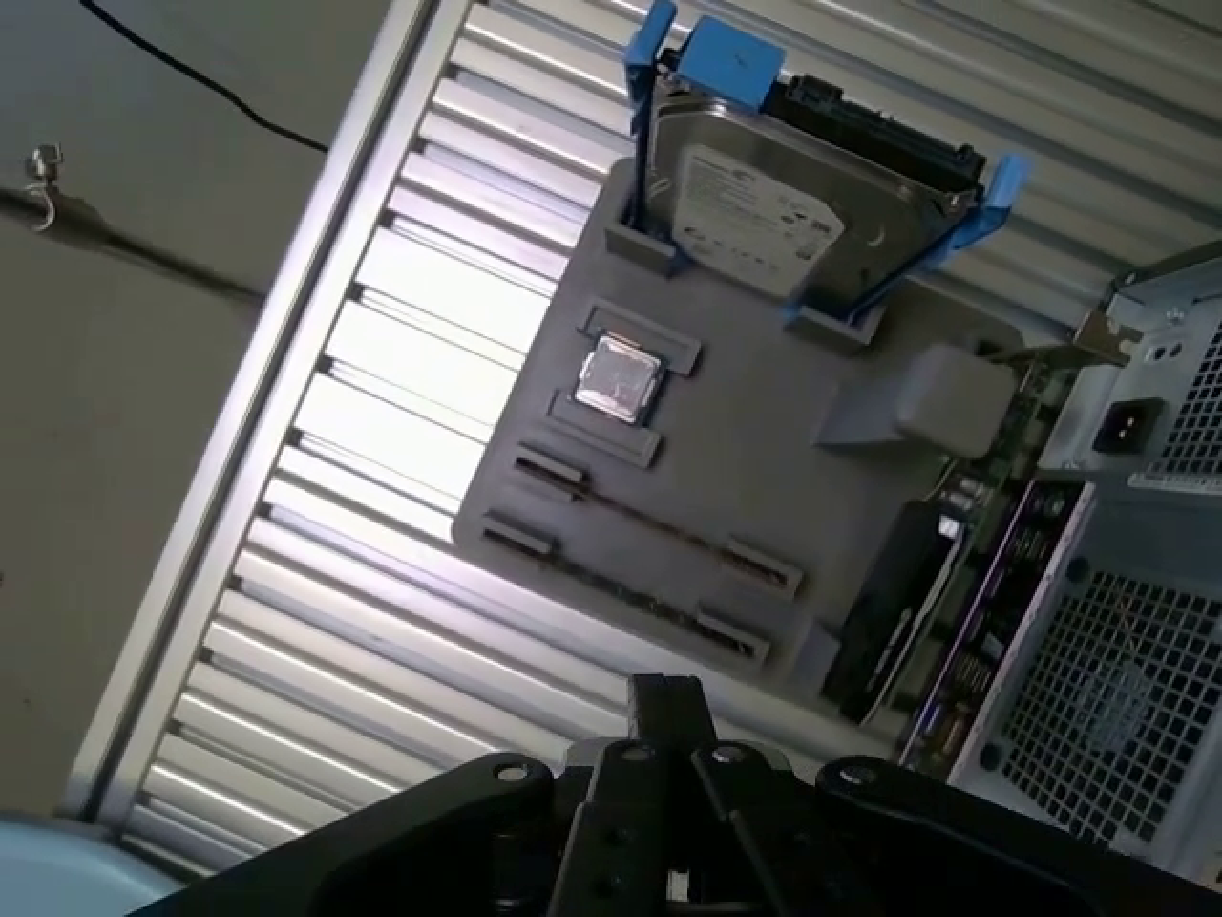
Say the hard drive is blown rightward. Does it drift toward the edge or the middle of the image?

the edge

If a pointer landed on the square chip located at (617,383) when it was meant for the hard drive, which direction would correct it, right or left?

right

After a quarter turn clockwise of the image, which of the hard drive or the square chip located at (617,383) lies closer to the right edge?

the hard drive

